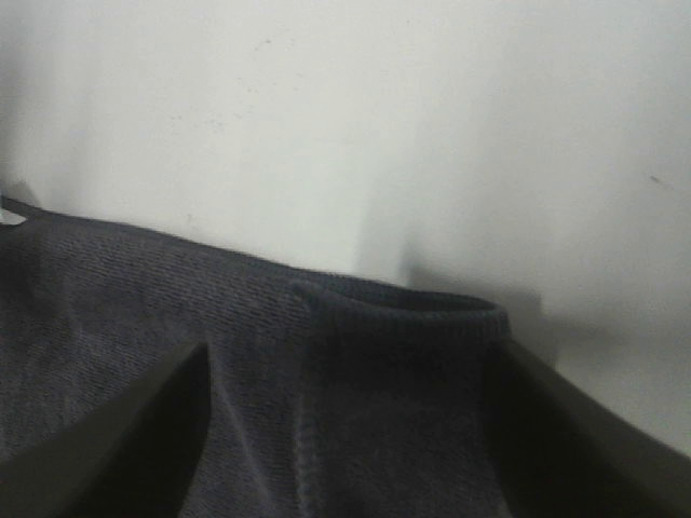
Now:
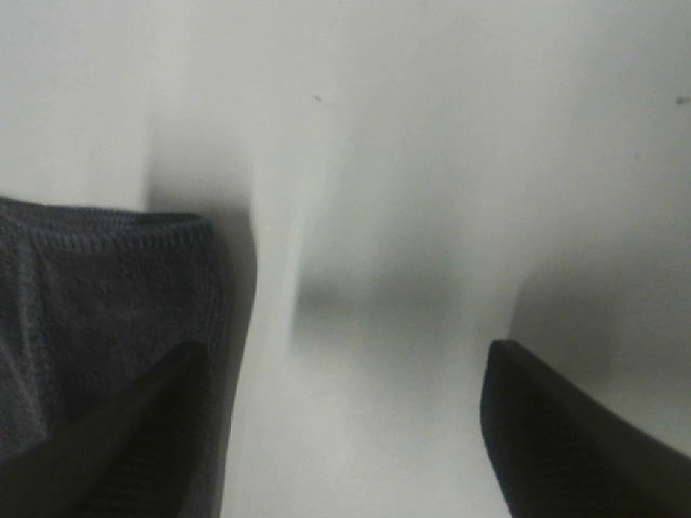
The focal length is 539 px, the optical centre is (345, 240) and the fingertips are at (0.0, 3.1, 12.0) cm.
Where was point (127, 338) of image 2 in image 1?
[397, 433]
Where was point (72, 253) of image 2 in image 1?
[381, 337]
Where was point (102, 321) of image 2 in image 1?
[376, 411]
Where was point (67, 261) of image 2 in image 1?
[373, 348]
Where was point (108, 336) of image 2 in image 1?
[377, 428]
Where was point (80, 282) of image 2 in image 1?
[379, 371]
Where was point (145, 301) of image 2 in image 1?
[439, 400]
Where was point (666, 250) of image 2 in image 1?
out of view
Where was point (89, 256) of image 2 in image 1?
[402, 343]
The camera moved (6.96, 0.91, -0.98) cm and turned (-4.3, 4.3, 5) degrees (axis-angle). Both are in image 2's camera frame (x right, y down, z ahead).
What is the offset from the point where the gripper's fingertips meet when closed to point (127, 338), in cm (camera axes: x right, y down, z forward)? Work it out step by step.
In image 1: (397, 433)
Lens distortion: small
Without the rotation = (397, 433) rotated by (4.3, -4.3, -5) degrees = (370, 384)
Disparity in x = 370 − 127 = 243 px
Pixels from centre = 370 − 345 = 25 px
Depth = (focal length × move right − pixels from centre × move ahead) / disparity = (539 × 6.96 − 25 × (-0.98)) / 243 = (3751.44 − (-24.5)) / 243 = 3775.94 / 243 = 15.5 cm
Right of the camera = (x − centre x) × depth / focal length = (127 − 345) × 15.5 / 539 = -6.3 cm
Down from the camera = (y − centre y) × depth / focal length = (338 − 240) × 15.5 / 539 = 2.8 cm
From the fingertips = (right, down, depth) − fingertips = (-6.3, 2.8, 15.5) − (0.0, 3.1, 12.0) = (-6.3, -0.3, 3.5) cm
Would the fingertips close on that exact spot? no
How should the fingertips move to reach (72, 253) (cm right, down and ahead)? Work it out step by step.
In image 1: (381, 337)
Lens distortion: small
Without the rotation = (381, 337) rotated by (4.3, -4.3, -5) degrees = (347, 294)
Disparity in x = 347 − 72 = 275 px
Pixels from centre = 347 − 345 = 2 px
Depth = (focal length × move right − pixels from centre × move ahead) / disparity = (539 × 6.96 − 2 × (-0.98)) / 275 = (3751.44 − (-1.96)) / 275 = 3753.4 / 275 = 13.6 cm
Right of the camera = (x − centre x) × depth / focal length = (72 − 345) × 13.6 / 539 = -6.9 cm
Down from the camera = (y − centre y) × depth / focal length = (253 − 240) × 13.6 / 539 = 0.3 cm
From the fingertips = (right, down, depth) − fingertips = (-6.9, 0.3, 13.6) − (0.0, 3.1, 12.0) = (-6.9, -2.8, 1.6) cm
Would the fingertips close on that exact spot? no
